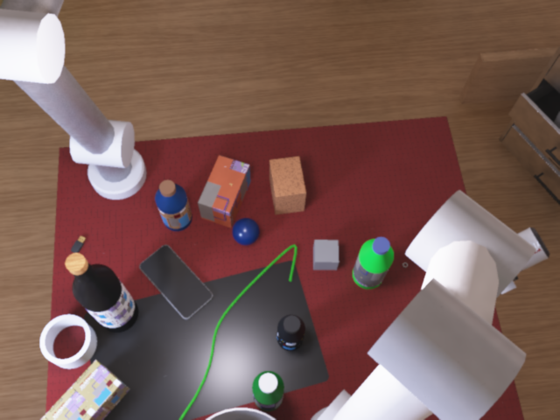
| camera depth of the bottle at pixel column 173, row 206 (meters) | 1.19 |
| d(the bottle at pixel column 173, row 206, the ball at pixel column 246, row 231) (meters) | 0.15 |
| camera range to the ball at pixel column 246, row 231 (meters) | 1.23 |
